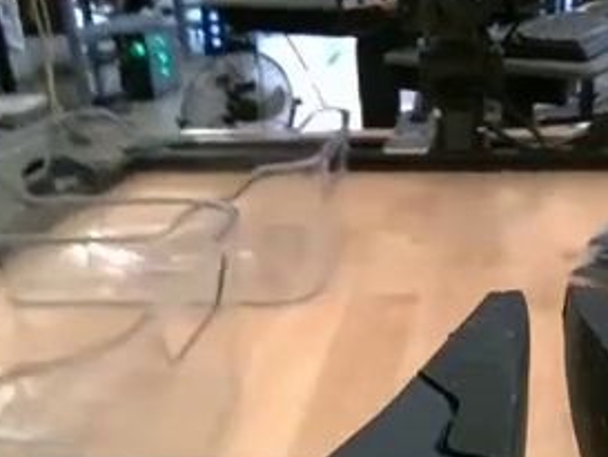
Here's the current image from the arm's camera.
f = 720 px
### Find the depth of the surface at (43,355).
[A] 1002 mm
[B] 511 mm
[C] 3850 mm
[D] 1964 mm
B

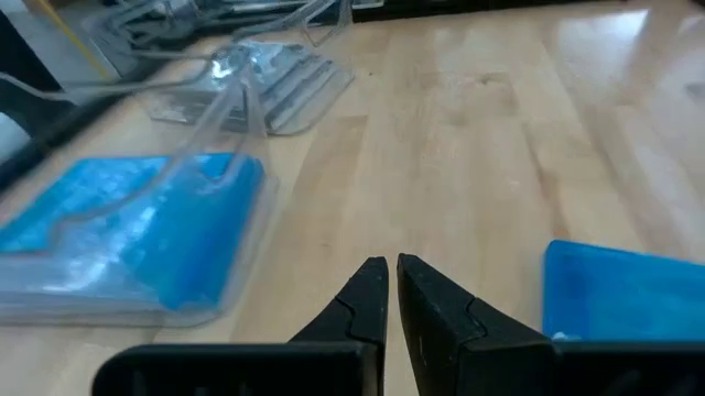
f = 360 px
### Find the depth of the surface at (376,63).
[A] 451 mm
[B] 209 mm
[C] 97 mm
A

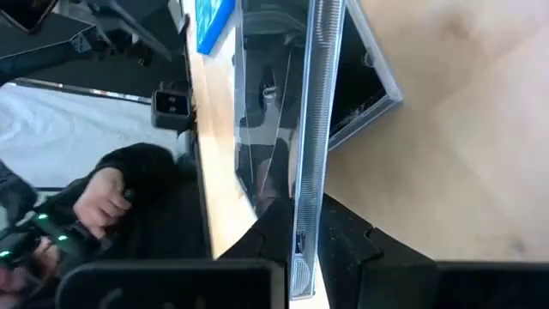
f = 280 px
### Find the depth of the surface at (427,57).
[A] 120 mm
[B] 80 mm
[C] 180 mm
A

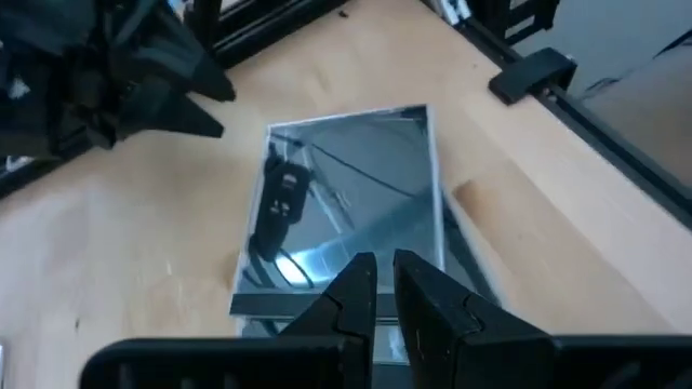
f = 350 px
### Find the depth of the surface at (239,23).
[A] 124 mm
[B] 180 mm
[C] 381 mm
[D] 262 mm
C

